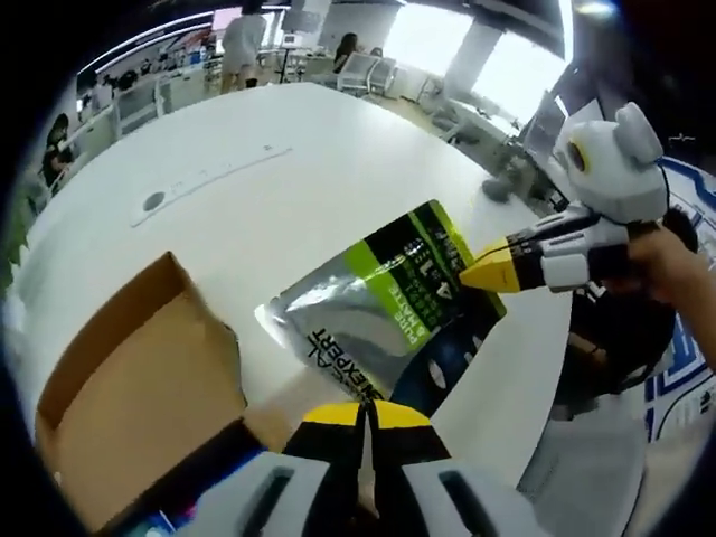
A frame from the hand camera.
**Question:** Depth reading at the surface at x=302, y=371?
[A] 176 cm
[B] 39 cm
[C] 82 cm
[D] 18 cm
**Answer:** D

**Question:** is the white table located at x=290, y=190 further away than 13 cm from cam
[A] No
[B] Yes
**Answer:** B

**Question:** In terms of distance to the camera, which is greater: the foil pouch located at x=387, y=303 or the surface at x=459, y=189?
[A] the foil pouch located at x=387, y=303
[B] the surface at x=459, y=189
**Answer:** B

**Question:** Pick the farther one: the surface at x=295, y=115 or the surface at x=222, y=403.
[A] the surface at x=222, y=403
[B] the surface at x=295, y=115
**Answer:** B

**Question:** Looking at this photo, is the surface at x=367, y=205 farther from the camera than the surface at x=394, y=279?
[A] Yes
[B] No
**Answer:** A

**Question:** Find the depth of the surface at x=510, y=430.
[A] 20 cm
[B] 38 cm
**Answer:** A

